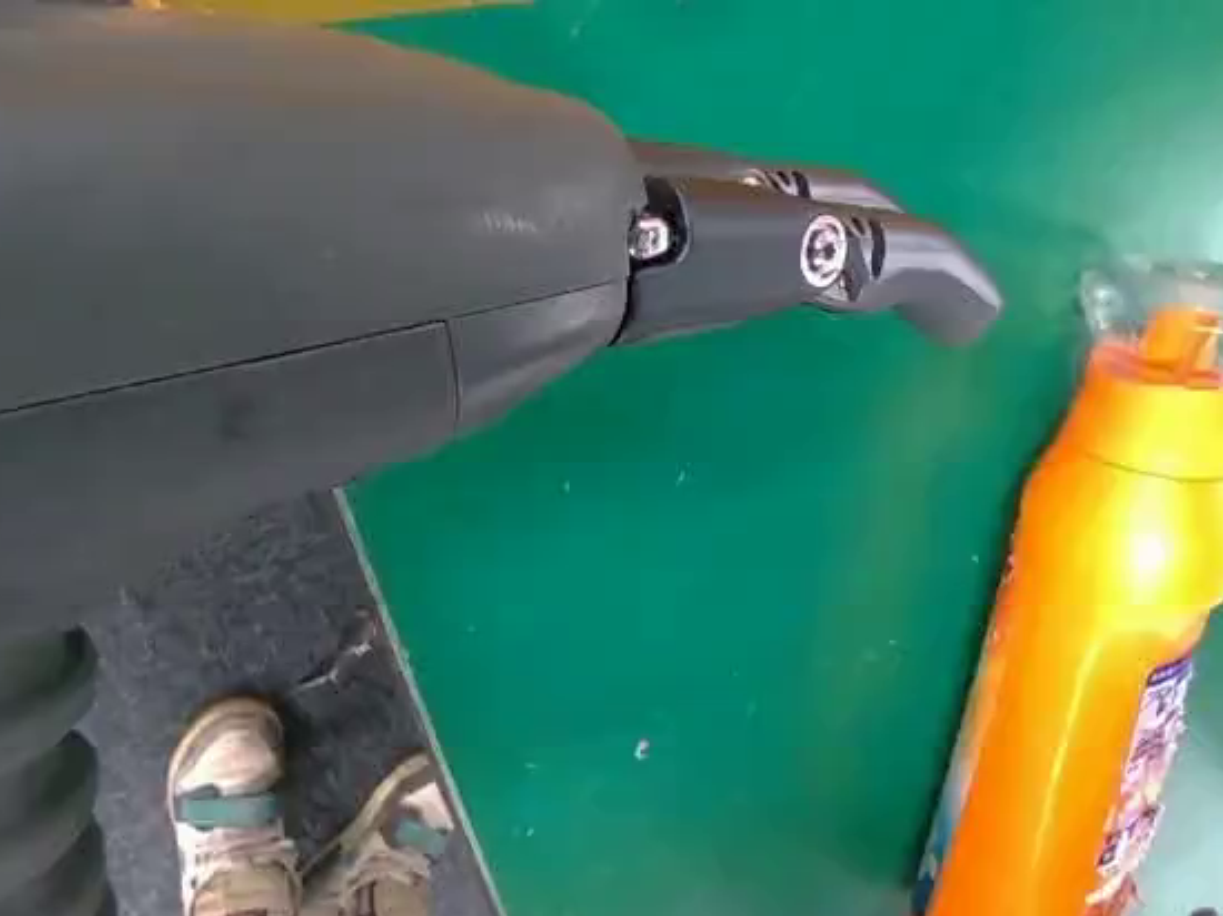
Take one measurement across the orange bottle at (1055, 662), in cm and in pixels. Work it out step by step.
Real size ≈ 6.8 cm
Opposite edges: (983, 643), (1185, 699)
Size in pixels = √((1185 − 983)² + (699 − 643)²) = 210 px
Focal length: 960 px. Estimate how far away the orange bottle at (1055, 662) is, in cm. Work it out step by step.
Distance from the camera = focal length × real size ÷ size in pixels = 960 × 6.8 ÷ 210 = 31.1 cm
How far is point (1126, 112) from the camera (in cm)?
27.1
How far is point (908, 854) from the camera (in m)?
0.389
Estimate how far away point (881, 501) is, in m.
0.291
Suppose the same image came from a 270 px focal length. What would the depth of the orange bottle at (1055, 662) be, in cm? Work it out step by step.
Distance from the camera = focal length × real size ÷ size in pixels = 270 × 6.8 ÷ 210 = 8.7 cm
